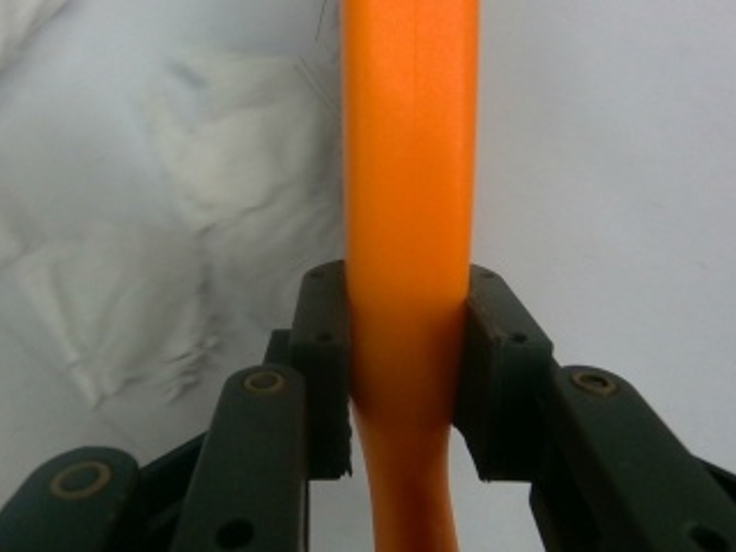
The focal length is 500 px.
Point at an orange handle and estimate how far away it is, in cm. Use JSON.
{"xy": [410, 37], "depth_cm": 7.8}
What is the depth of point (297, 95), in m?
0.14
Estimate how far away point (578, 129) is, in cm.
15.9
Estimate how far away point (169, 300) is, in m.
0.14
